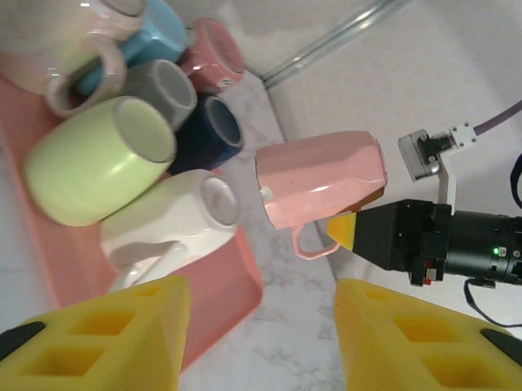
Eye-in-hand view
Out of the tray at x=225, y=284 and the white mug at x=51, y=40, the TCP is closer to the white mug.
